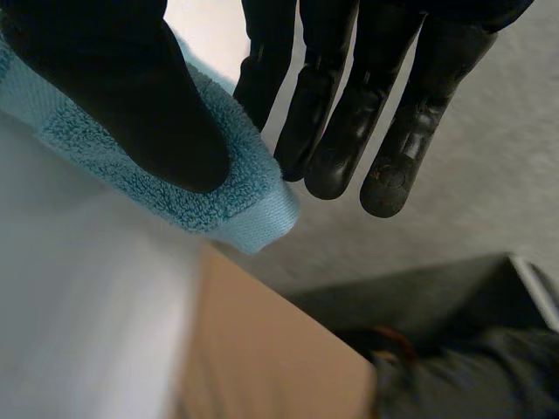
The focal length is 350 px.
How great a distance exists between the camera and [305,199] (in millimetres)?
936

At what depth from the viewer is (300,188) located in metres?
0.907
